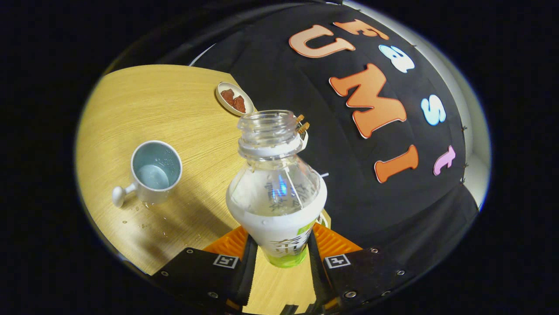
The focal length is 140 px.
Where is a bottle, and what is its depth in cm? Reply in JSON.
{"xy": [276, 190], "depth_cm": 7.2}
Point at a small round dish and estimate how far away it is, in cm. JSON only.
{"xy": [224, 85], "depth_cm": 52.8}
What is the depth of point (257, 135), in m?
0.07
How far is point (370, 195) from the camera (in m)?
0.67
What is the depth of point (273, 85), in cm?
61.9
